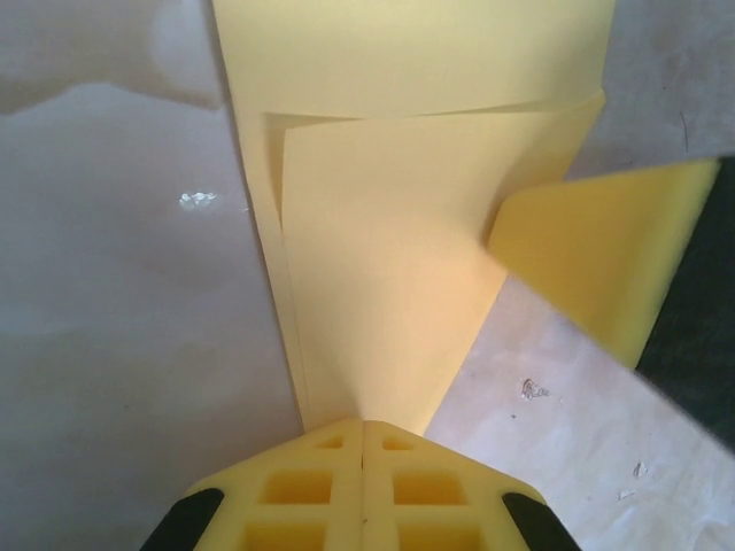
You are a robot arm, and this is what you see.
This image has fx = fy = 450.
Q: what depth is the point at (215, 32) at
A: It's roughly 6.8 cm from the lens.
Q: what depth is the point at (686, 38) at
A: It's roughly 13.2 cm from the lens.
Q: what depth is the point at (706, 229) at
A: It's roughly 6.3 cm from the lens.
